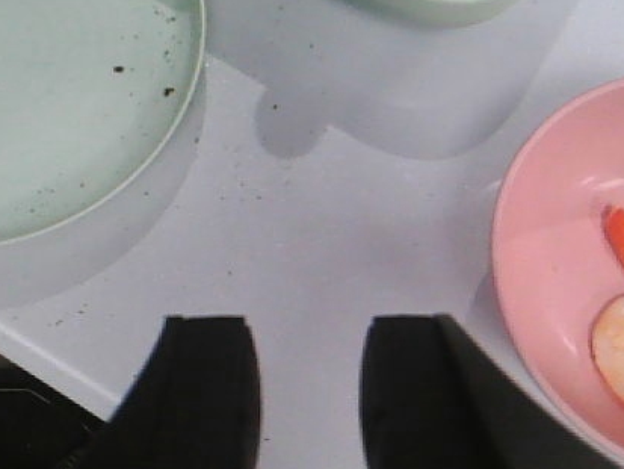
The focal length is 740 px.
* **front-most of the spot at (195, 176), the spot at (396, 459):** the spot at (396, 459)
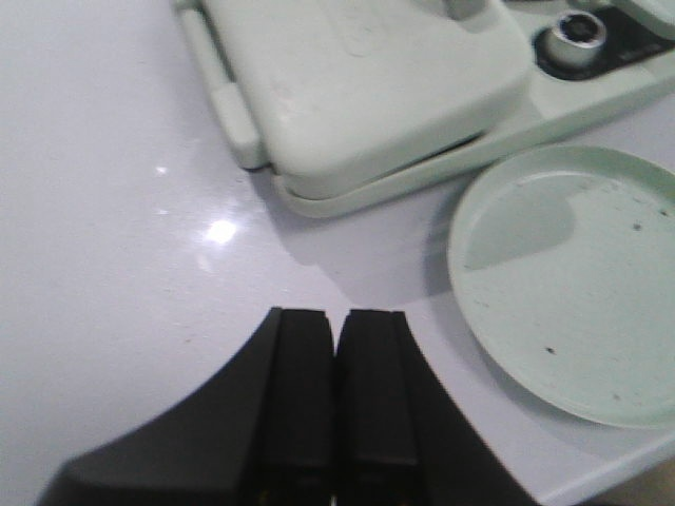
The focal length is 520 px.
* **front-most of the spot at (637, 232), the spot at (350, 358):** the spot at (350, 358)
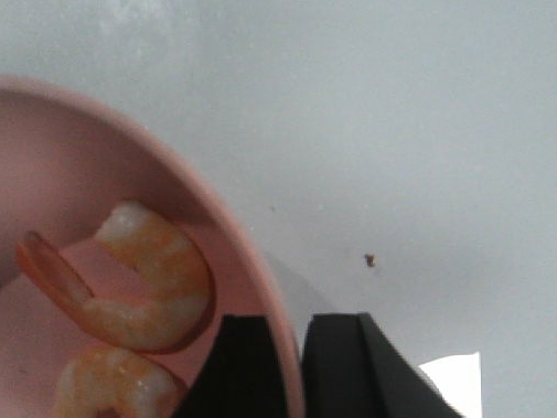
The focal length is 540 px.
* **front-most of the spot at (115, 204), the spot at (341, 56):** the spot at (115, 204)
